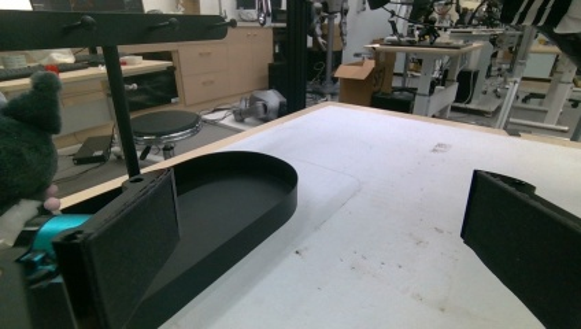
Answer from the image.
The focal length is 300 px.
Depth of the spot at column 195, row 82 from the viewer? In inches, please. Its depth is about 117.9 in.
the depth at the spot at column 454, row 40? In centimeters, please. Close to 201.4 cm.
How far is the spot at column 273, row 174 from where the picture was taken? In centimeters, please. About 38.5 cm from the camera.
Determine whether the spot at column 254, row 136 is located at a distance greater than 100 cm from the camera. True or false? false
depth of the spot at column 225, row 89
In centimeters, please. That's 328.6 cm.
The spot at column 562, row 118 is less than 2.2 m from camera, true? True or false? false
